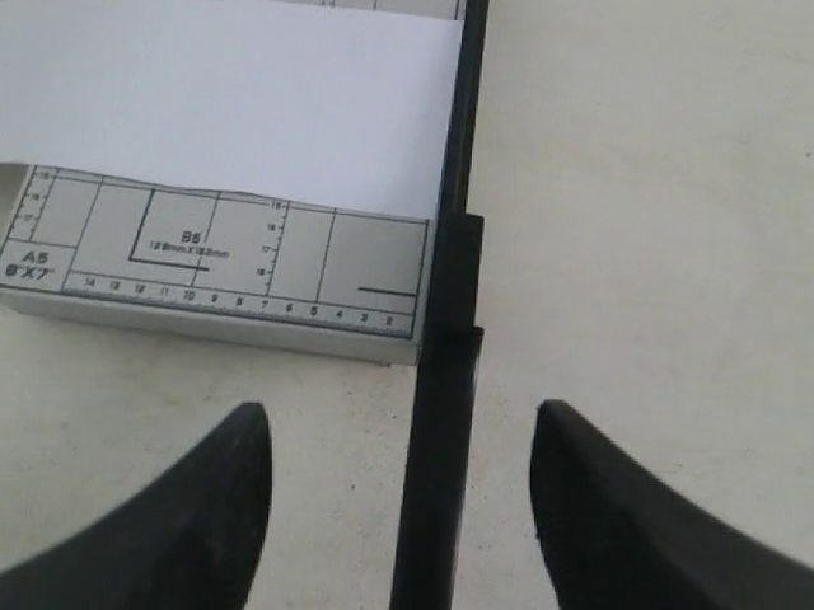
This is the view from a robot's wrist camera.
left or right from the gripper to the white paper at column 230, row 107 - Left
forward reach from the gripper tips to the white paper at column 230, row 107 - 0.192 meters
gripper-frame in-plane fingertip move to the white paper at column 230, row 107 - 0.076 meters to the left and 0.045 meters up
